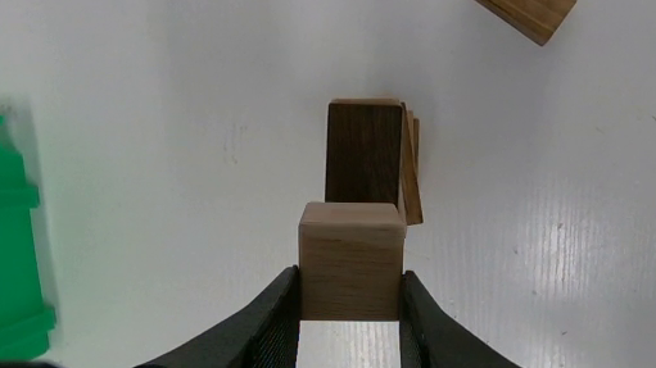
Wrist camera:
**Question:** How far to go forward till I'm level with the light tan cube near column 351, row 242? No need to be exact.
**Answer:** Depth-wise, along the approach, the light tan cube near column 351, row 242 lies in front of the fingers by 6 mm.

